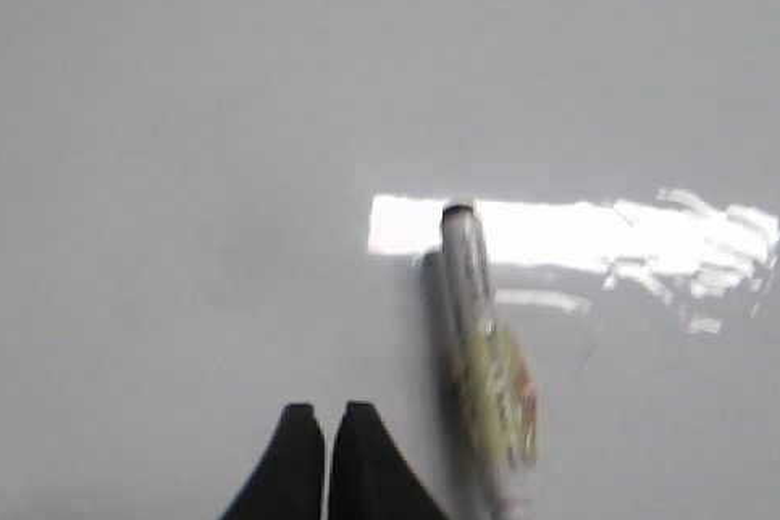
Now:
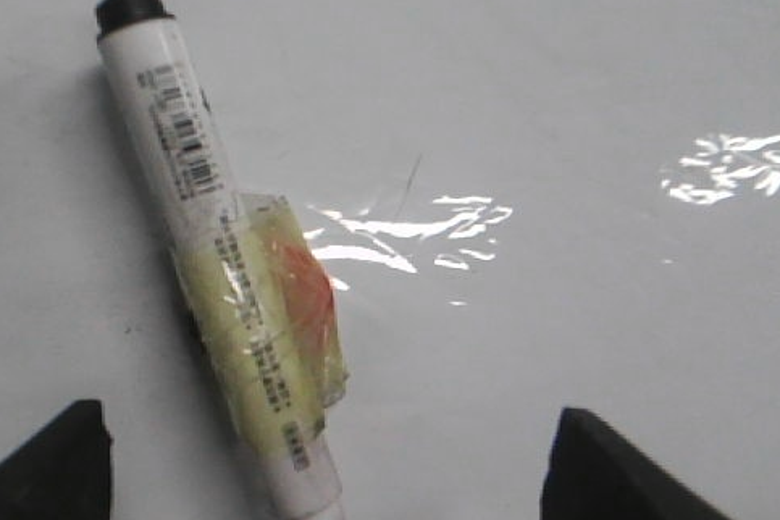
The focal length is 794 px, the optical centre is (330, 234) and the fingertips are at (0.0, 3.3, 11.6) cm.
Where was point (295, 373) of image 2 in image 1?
[518, 418]
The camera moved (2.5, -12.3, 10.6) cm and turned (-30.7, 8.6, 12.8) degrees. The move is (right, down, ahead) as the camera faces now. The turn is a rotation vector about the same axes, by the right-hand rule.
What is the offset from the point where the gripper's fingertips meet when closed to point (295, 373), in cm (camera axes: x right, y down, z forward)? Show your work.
Same point in image 1: (518, 418)
Lens distortion: small
Without the rotation = (518, 418) rotated by (30.7, -8.6, -12.8) degrees = (385, -49)
Disparity in y = -49 - 373 = -422 px
Pixels from centre = -49 - 234 = -283 px
Depth = (focal length · move down - pixels from centre · move ahead) / disparity = (794 · (-12.3) - (-283) · 10.6) / (-422) = (-9766.2 - (-2999.8)) / (-422) = -6766.4 / (-422) = 16.0 cm
Right of the camera = (x - centre x) · depth / focal length = (295 - 330) · 16.0 / 794 = -0.7 cm
Down from the camera = (y - centre y) · depth / focal length = (373 - 234) · 16.0 / 794 = 2.8 cm
Offset = (right, down, depth) - fingertips = (-0.7, 2.8, 16.0) - (0.0, 3.3, 11.6) = (-0.7, -0.5, 4.4) cm
Would the fingertips close on that exact spot? no
